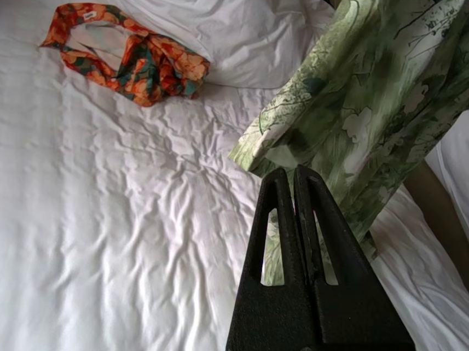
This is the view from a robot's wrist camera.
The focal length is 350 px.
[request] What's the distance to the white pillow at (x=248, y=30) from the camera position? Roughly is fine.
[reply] 1.05 meters
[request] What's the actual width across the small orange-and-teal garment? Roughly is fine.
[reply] 0.20 meters
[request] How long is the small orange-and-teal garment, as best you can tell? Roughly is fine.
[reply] 0.45 meters
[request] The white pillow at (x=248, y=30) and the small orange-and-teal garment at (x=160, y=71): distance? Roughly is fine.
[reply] 0.30 meters
